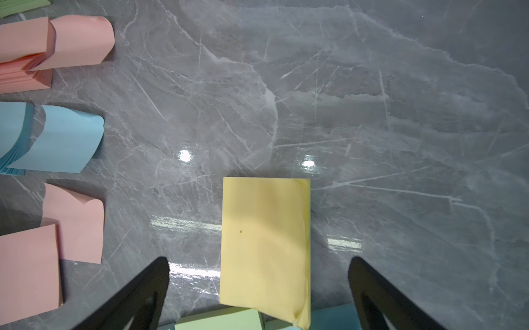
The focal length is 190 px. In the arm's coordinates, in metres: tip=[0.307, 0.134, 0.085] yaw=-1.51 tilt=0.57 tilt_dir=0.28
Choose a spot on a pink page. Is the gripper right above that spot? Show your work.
Pink page: pixel (70, 210)
Going straight down, the gripper lands at: (269, 235)
Offset right in the image: about -0.214 m
Offset up in the image: about 0.009 m
Image right, in the arm's axes = (cos(yaw), sin(yaw)) = (cos(-1.51), sin(-1.51)) = (0.061, -0.998)
Image up, in the arm's axes = (-sin(yaw), cos(yaw)) = (0.998, 0.061)
Move = offset right * image right + offset up * image up = -0.214 * (0.061, -0.998) + 0.009 * (0.998, 0.061) = (-0.004, 0.214) m
Goal = tip + move = (0.307, 0.134) + (-0.004, 0.214) = (0.303, 0.348) m
Length of the move = sqrt((-0.004)^2 + 0.214^2) = 0.214 m
Lined up (within 0.02 m)? 0.214 >= 0.02, so no
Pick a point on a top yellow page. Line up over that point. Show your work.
Top yellow page: pixel (265, 250)
Going straight down, the gripper lands at: (269, 235)
Offset right in the image: about -0.004 m
Offset up in the image: about -0.012 m
Image right, in the arm's axes = (cos(yaw), sin(yaw)) = (cos(-1.51), sin(-1.51)) = (0.061, -0.998)
Image up, in the arm's axes = (-sin(yaw), cos(yaw)) = (0.998, 0.061)
Move = offset right * image right + offset up * image up = -0.004 * (0.061, -0.998) + (-0.012) * (0.998, 0.061) = (-0.012, 0.003) m
Goal = tip + move = (0.307, 0.134) + (-0.012, 0.003) = (0.295, 0.137) m
Length of the move = sqrt((-0.012)^2 + 0.003^2) = 0.012 m
Already lined up (within 0.02 m)? 0.012 < 0.02, so yes
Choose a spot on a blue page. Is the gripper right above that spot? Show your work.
Blue page: pixel (63, 149)
Going straight down, the gripper lands at: (269, 235)
Offset right in the image: about -0.217 m
Offset up in the image: about 0.069 m
Image right, in the arm's axes = (cos(yaw), sin(yaw)) = (cos(-1.51), sin(-1.51)) = (0.061, -0.998)
Image up, in the arm's axes = (-sin(yaw), cos(yaw)) = (0.998, 0.061)
Move = offset right * image right + offset up * image up = -0.217 * (0.061, -0.998) + 0.069 * (0.998, 0.061) = (0.056, 0.221) m
Goal = tip + move = (0.307, 0.134) + (0.056, 0.221) = (0.363, 0.355) m
Length of the move = sqrt(0.056^2 + 0.221^2) = 0.228 m
Lined up (within 0.02 m)? 0.228 >= 0.02, so no
